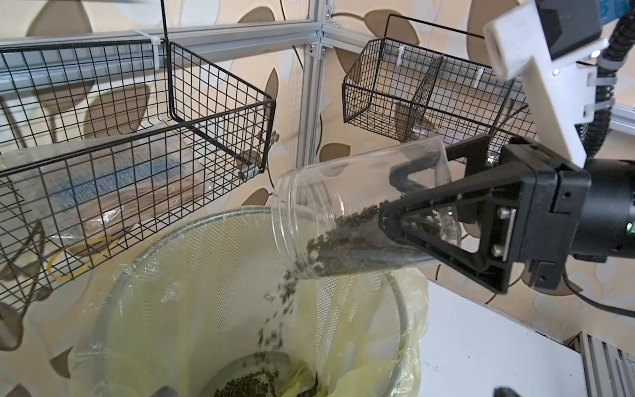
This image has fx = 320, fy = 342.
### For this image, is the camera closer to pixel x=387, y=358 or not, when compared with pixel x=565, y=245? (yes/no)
no

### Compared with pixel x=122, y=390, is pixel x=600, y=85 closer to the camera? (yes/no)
yes

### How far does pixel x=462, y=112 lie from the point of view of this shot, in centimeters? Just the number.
56.6

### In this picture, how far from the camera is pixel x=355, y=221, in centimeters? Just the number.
22.0

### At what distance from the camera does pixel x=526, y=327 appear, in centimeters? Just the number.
69.1

